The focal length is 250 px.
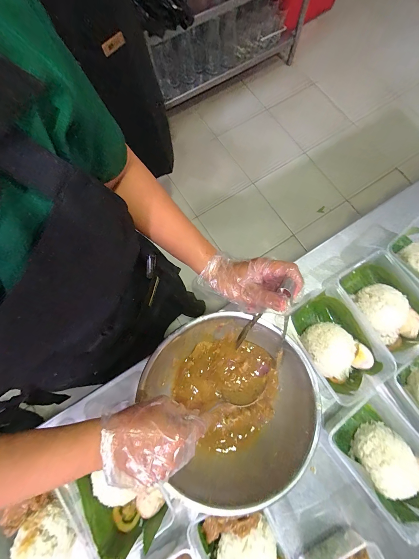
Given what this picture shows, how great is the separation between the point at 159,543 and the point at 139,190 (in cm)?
53.4

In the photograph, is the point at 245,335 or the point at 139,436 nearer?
the point at 139,436

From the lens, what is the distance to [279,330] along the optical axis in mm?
371

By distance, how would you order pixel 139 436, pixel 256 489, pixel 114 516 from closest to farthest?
pixel 139 436
pixel 256 489
pixel 114 516

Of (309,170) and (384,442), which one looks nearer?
(384,442)

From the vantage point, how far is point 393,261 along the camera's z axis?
42.9cm

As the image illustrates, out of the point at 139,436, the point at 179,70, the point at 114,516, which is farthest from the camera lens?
the point at 179,70

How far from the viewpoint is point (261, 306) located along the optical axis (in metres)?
0.304

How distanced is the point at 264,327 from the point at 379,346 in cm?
20.2

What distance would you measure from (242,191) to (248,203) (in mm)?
91

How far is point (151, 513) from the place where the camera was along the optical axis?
0.374 metres

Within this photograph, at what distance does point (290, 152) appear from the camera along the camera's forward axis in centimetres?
163.1

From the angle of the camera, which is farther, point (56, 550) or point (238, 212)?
point (238, 212)

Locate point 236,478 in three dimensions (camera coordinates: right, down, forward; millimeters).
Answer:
(40, 281, 360)

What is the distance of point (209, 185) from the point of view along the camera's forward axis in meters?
1.824

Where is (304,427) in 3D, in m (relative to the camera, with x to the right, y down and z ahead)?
(0.138, 0.211, 0.357)

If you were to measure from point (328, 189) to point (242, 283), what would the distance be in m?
1.500

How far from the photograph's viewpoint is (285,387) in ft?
1.337

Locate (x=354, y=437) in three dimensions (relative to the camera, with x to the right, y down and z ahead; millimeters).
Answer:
(243, 262, 412)

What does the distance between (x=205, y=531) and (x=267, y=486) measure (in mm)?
121

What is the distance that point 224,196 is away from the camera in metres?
1.802

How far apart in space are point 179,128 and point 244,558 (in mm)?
2040

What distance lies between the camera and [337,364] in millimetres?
414
